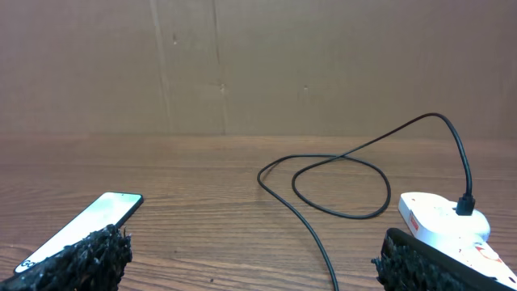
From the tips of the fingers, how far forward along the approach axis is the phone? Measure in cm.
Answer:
24.4 cm
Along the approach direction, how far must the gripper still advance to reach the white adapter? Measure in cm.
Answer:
13.5 cm
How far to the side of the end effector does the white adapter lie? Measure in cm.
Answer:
20.6 cm to the right
